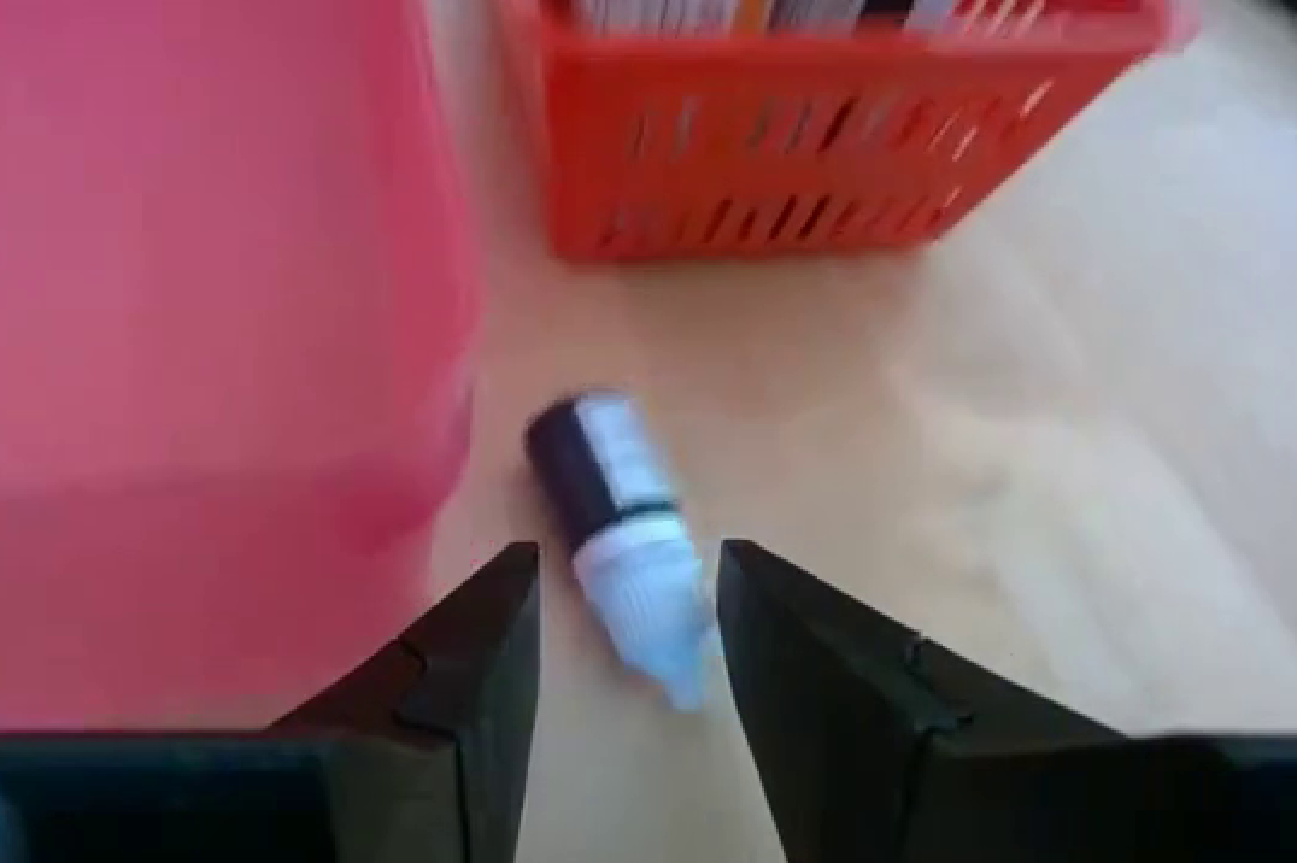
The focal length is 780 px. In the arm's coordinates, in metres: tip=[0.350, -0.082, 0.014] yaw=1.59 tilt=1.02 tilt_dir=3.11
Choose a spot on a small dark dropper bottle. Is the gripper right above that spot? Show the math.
Small dark dropper bottle: at (618, 536)
Spot straight below the gripper: (623, 583)
Error right in the image: about -0.001 m
Error up in the image: about 0.007 m
Image right, in the arm's axes = (cos(yaw), sin(yaw)) = (cos(1.59), sin(1.59)) = (-0.019, 1.000)
Image up, in the arm's axes = (-sin(yaw), cos(yaw)) = (-1.000, -0.019)
Move = error right * image right + error up * image up = -0.001 * (-0.019, 1.000) + 0.007 * (-1.000, -0.019) = (-0.007, -0.001) m
Goal = tip + move = (0.350, -0.082) + (-0.007, -0.001) = (0.343, -0.083) m
Distance to move = sqrt((-0.007)^2 + (-0.001)^2) = 0.007 m
Lined up (within 0.02 m)? 0.007 < 0.02, so yes
